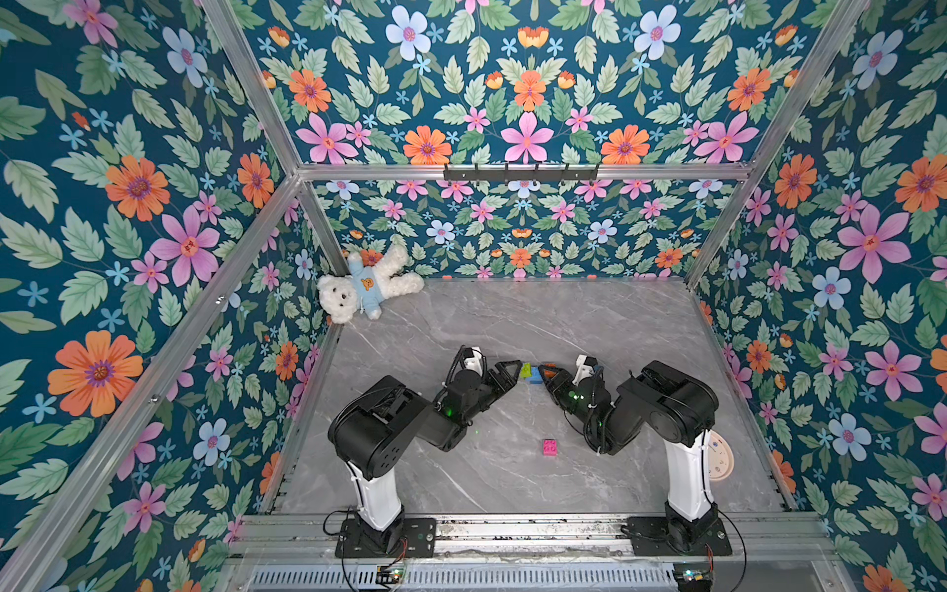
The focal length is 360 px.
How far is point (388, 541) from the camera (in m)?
0.654
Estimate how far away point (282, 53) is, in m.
0.756
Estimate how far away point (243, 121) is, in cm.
78.6
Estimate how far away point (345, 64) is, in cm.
77.1
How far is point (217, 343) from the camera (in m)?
0.724
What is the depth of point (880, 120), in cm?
64.7
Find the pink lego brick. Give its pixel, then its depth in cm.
(551, 447), 85.7 cm
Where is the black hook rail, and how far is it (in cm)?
(537, 174), 92.9 cm
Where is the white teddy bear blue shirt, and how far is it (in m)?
(362, 289), 1.099 m
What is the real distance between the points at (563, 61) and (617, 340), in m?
0.723
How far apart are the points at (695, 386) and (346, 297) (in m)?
0.919
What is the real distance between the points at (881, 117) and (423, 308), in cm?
111.1
